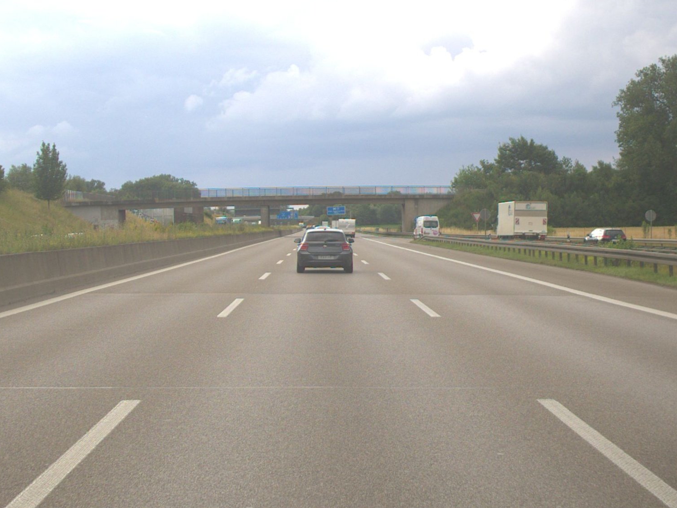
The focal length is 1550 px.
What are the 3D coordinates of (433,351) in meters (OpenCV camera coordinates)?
(1.12, 1.14, 18.33)

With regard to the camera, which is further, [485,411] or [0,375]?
[0,375]

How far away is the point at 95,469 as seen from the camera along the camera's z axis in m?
9.46

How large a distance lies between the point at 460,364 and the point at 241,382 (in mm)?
2929

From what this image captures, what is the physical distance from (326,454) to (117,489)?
182 centimetres

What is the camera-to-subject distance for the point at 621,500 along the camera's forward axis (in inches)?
336

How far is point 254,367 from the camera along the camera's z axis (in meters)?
16.1

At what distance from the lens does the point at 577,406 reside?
41.9 ft

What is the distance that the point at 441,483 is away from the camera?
9.11 metres

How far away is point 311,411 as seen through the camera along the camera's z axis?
40.6 feet

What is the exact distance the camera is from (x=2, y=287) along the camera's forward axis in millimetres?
27847

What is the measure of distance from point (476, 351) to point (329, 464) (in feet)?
28.5

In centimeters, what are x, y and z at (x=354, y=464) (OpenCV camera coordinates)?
(10, 131, 966)

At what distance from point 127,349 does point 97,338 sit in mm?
1784

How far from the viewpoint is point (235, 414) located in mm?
12221

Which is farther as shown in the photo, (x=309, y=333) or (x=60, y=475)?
(x=309, y=333)

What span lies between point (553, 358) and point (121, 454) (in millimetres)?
8239

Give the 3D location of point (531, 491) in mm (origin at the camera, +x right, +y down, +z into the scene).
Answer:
(1096, 1346, 8803)

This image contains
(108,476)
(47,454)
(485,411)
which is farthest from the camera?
(485,411)

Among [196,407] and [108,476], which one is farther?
[196,407]

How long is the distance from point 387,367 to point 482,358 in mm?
1487

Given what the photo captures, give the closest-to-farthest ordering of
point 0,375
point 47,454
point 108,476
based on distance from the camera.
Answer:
point 108,476, point 47,454, point 0,375

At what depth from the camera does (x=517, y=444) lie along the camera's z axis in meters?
10.7
